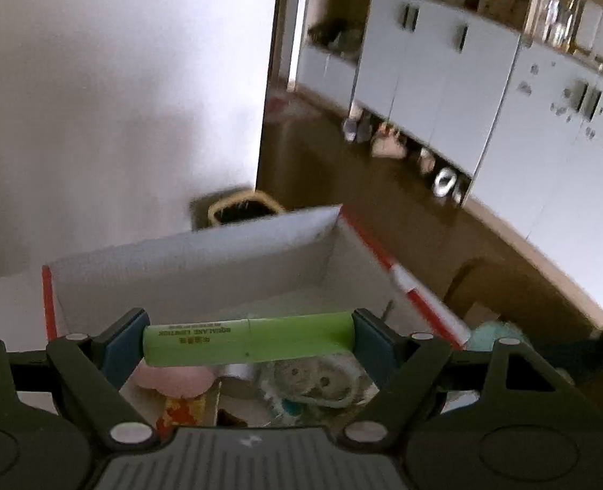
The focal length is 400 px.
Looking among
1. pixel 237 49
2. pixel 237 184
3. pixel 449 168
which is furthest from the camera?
pixel 449 168

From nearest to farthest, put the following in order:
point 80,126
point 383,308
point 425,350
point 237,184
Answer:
point 425,350 < point 383,308 < point 80,126 < point 237,184

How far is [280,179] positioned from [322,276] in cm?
164.8

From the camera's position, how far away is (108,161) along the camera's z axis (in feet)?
3.349

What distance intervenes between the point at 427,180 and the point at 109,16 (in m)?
1.928

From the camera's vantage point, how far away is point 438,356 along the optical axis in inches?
3.88

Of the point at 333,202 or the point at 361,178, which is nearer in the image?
the point at 333,202

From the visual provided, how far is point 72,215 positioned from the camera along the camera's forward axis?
1048mm

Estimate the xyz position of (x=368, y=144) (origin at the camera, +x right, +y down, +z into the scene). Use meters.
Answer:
(0.436, -0.639, 2.494)

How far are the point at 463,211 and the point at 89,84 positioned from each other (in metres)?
1.911

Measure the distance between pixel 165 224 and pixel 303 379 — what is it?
3.625ft

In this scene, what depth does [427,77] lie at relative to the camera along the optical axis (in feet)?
6.566

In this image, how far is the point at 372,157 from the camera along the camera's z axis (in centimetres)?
238.0

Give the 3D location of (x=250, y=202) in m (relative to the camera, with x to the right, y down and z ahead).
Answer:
(-0.174, -0.146, 1.360)

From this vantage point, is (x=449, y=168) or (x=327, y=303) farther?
(x=449, y=168)

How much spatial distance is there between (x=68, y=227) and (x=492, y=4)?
2203mm

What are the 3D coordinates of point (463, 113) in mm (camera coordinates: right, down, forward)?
(872, -671, 1908)

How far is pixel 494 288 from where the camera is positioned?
1.693ft

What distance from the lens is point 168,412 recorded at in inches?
10.58

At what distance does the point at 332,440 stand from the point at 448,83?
2.197 meters

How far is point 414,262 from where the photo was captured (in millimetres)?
1725

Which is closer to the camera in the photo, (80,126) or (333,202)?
(80,126)

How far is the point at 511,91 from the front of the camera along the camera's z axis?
5.350 ft
